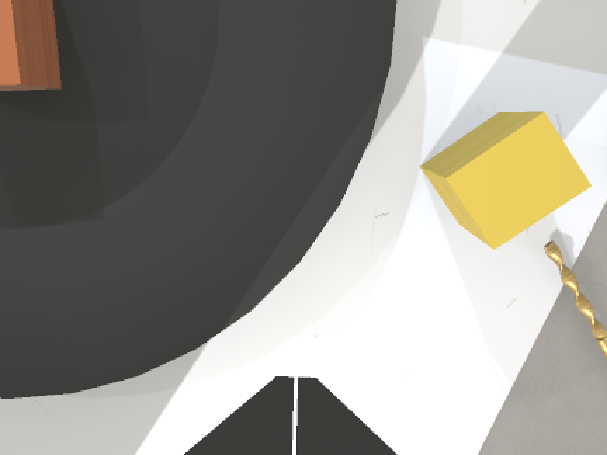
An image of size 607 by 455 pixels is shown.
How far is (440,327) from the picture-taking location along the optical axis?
0.19m

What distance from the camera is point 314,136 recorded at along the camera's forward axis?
0.17m

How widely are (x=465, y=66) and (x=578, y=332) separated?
9.4 centimetres

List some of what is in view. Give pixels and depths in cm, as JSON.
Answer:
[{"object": "block", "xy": [506, 176], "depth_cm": 14.9}, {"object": "plate", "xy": [151, 159], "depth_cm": 18.1}]

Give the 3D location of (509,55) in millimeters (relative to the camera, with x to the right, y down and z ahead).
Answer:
(62, -52, 178)

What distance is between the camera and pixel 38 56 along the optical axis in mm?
162

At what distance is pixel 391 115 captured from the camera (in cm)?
18.1

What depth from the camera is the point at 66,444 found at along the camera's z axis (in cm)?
20.4

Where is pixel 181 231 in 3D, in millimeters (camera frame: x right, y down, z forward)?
(-37, 1, 178)

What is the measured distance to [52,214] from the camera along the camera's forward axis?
18.4cm

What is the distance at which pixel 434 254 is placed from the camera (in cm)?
19.0

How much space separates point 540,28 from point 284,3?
77mm

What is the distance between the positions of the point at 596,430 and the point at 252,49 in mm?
169

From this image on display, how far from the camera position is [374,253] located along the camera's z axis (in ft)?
0.62

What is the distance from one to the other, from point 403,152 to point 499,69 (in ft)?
0.12
